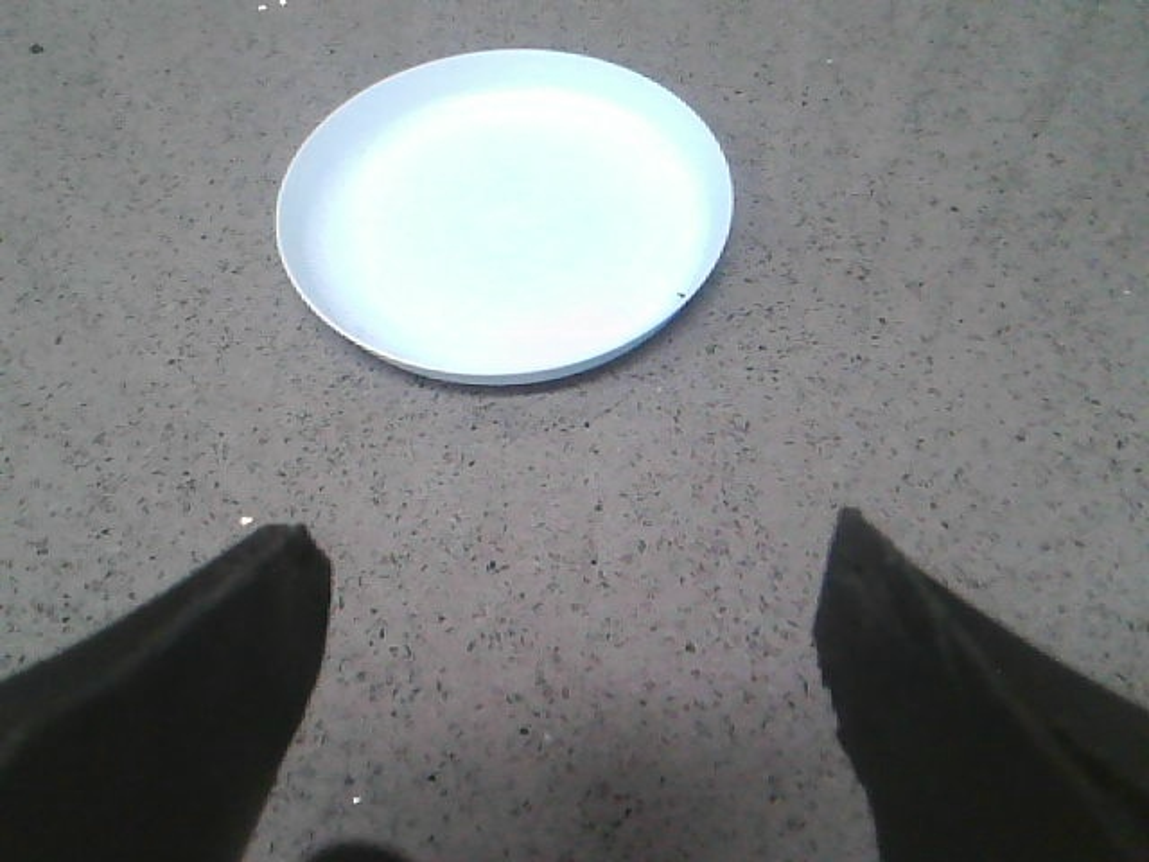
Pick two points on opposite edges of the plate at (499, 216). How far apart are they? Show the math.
Actual size ~ 18.2 cm
Edges: (277, 217), (729, 217)
Size in the image = 729 - 277 = 452 px
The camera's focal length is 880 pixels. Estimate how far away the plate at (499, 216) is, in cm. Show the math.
Depth = focal length * actual size / size in the image = 880 * 18.2 / 452 = 35.4 cm
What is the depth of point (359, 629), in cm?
27.7
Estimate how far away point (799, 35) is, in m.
0.445
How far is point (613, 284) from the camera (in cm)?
35.4
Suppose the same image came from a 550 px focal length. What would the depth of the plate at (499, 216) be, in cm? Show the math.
Depth = focal length * actual size / size in the image = 550 * 18.2 / 452 = 22.1 cm
